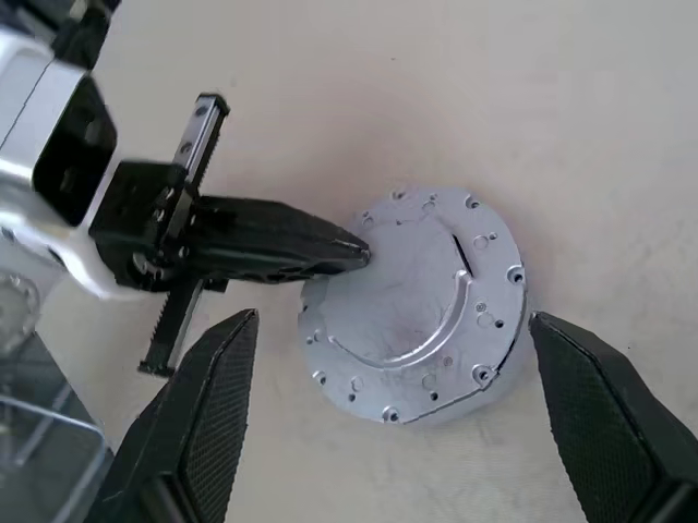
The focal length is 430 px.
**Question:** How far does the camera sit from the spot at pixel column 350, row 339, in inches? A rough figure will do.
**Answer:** 6 inches

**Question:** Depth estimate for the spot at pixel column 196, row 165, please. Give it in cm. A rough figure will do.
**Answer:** 17 centimeters

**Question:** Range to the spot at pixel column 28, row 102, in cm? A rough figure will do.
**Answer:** 11 centimeters

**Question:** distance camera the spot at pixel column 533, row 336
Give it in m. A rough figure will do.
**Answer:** 0.10 meters

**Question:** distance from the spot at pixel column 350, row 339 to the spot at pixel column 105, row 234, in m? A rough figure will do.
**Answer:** 0.10 meters

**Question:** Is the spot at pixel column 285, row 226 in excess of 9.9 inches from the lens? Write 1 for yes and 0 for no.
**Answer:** 0

